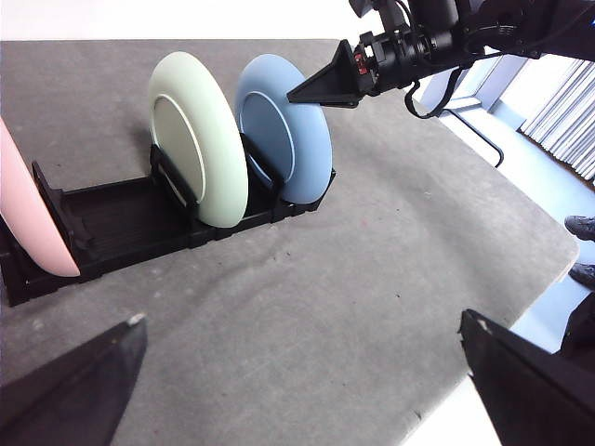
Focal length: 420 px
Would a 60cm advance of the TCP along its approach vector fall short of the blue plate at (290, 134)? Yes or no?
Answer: no
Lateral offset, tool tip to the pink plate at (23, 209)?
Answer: left: 20.5cm
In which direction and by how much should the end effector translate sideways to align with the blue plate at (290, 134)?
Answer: left: 1.7cm
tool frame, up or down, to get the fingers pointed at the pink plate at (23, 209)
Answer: down
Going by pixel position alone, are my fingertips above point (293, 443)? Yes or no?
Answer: yes
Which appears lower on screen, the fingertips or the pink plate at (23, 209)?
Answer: the fingertips
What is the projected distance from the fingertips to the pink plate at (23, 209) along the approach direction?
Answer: 18.7cm
